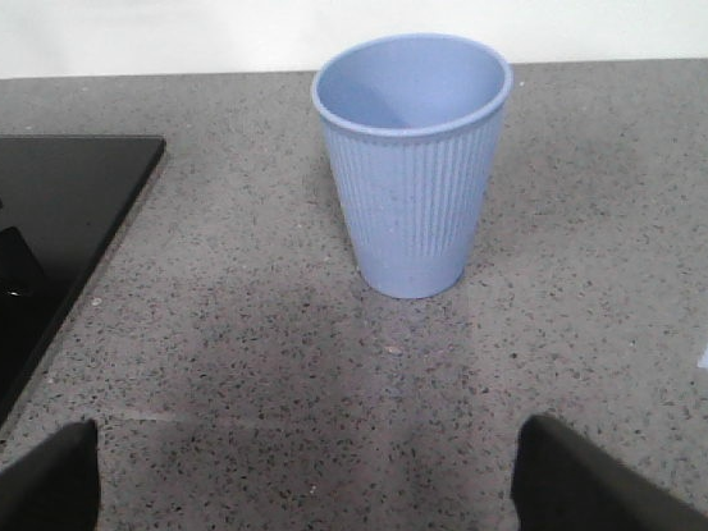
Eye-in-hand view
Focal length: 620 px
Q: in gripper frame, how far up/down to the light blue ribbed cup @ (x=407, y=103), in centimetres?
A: up: 5 cm
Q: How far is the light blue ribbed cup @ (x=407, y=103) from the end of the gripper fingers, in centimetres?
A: about 23 cm
